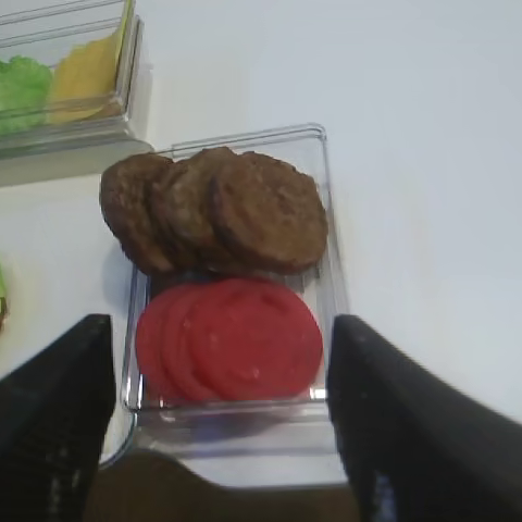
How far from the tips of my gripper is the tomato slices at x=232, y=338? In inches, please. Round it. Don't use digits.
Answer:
eight inches
